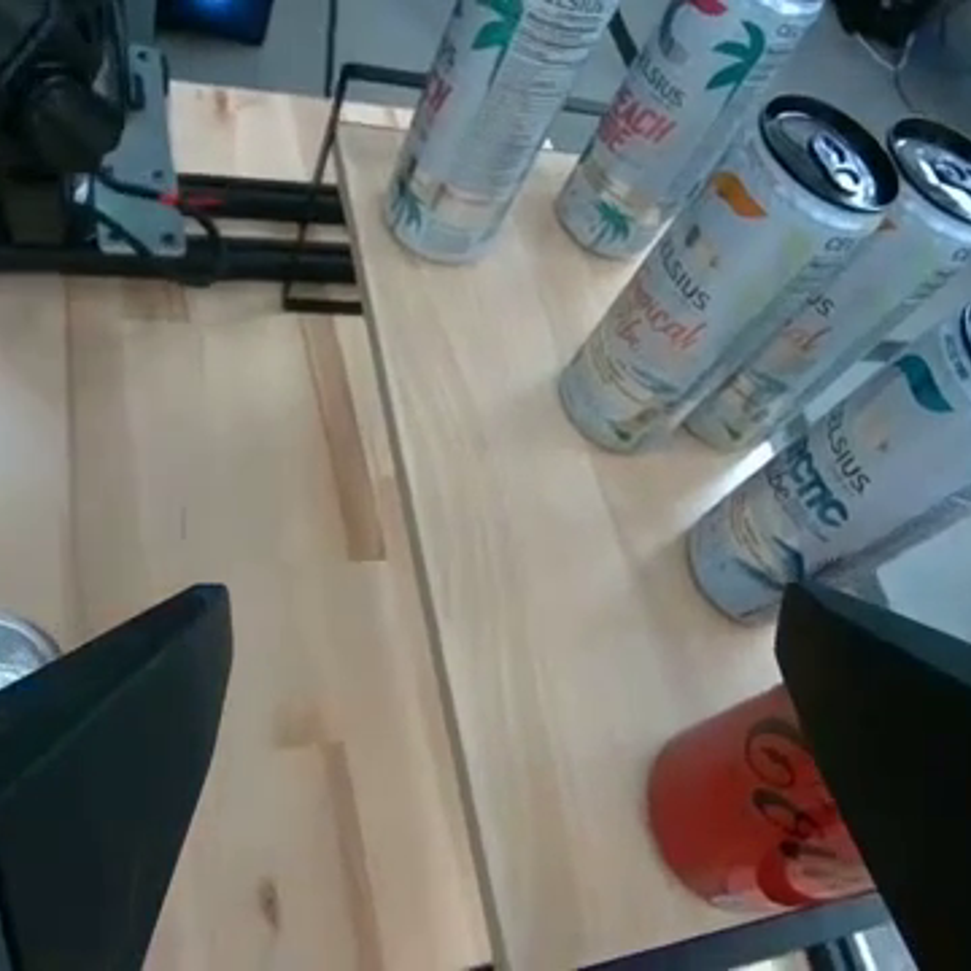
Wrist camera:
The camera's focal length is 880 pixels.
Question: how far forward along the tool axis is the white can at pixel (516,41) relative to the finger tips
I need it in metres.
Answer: 0.263 metres in the pointing direction.

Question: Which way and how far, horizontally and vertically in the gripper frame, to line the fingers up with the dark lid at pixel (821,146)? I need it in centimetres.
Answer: The alignment correction needed for the dark lid at pixel (821,146) in gripper coordinates is 11.5 centimetres to the right and 5.7 centimetres up.

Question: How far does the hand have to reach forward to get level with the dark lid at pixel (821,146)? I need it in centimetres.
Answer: 21.4 centimetres.

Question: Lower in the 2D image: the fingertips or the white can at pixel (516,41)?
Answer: In the 2D image, the fingertips appear lower than the white can at pixel (516,41).

